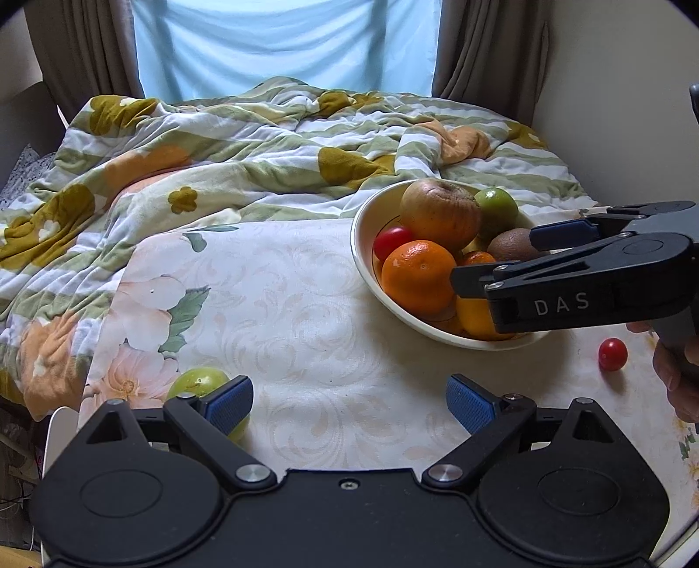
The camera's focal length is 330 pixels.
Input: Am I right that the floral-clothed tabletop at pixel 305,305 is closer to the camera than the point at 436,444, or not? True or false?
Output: False
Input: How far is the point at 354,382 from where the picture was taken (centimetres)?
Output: Roughly 22.0 centimetres
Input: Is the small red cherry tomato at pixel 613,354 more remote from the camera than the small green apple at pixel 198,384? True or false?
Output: True
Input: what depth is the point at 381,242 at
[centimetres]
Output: Roughly 26.0 centimetres
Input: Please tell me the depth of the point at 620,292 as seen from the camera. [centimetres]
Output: Roughly 8.3 centimetres
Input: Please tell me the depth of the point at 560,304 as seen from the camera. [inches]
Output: Roughly 4.0 inches
